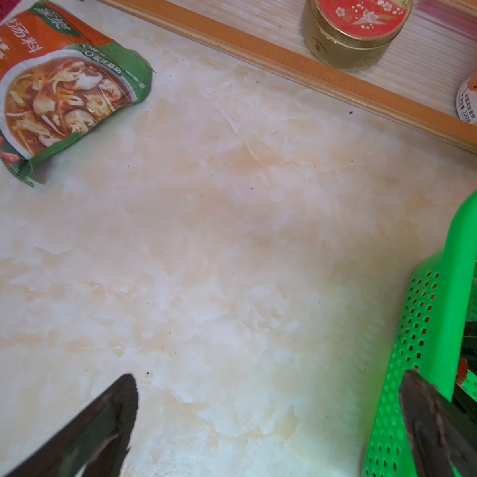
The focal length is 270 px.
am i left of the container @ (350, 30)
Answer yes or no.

yes

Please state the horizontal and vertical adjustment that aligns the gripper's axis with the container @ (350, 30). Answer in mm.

Move 77 millimeters right and 133 millimeters up.

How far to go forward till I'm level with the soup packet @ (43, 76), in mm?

It's 185 millimeters.

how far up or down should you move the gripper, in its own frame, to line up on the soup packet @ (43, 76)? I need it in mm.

It's 97 millimeters up.

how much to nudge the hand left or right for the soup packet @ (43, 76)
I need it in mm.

180 millimeters left or so.

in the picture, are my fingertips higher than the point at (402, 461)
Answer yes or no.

Yes.

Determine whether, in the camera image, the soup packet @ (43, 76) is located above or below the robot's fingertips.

In the camera image, the soup packet @ (43, 76) is above the robot's fingertips.

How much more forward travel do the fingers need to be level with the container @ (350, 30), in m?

About 0.230 meters along the axis.

